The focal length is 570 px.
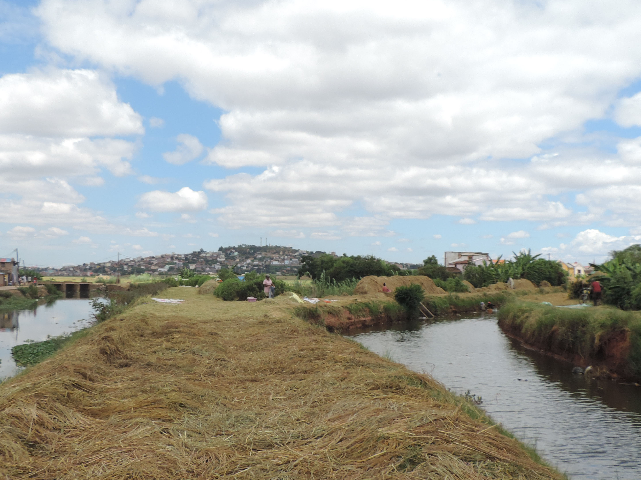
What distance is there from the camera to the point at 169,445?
15.4 ft

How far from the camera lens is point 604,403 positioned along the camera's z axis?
12.9 meters

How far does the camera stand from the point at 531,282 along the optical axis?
51.9 m

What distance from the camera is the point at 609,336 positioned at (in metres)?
16.9

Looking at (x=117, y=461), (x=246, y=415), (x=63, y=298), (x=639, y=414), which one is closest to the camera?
(x=117, y=461)

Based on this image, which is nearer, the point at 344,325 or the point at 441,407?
the point at 441,407

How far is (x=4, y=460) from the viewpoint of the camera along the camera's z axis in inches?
167

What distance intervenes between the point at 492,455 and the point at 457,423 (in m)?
0.63

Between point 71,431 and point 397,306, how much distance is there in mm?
28376

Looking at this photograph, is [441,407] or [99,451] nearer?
[99,451]

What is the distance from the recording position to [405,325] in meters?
30.5

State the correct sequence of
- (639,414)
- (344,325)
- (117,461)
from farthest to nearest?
(344,325) → (639,414) → (117,461)

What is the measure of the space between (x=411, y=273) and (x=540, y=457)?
41082 millimetres

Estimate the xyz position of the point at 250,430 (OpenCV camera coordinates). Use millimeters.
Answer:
(-670, 1824, 5206)

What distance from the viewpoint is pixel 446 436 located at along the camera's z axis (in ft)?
16.2

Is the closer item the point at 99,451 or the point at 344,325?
the point at 99,451

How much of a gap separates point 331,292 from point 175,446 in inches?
1235

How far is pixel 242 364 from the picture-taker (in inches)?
355

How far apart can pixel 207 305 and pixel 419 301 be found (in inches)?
609

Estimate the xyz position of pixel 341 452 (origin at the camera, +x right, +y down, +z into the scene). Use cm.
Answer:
(17, 179, 467)

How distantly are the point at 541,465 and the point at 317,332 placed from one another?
8661 mm

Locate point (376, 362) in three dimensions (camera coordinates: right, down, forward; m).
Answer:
(0.92, 2.10, 9.57)

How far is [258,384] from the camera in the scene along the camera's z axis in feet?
24.8
